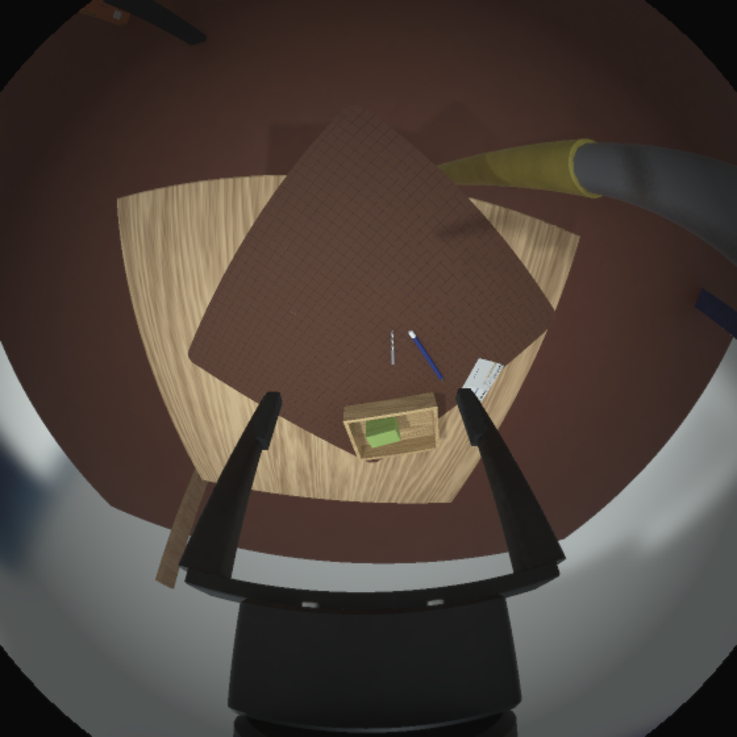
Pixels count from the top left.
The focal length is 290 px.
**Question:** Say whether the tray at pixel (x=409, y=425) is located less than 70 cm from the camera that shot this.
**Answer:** Yes.

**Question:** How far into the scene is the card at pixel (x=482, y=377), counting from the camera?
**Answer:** Roughly 47.2 cm.

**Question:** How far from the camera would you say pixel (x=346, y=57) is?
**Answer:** Roughly 67.7 cm.

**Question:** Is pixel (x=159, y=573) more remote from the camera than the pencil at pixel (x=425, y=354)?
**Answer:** Yes.

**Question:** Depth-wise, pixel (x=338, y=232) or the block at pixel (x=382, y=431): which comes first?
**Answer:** Pixel (x=338, y=232).

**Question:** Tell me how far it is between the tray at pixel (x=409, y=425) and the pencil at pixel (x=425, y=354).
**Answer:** Roughly 16.4 cm.

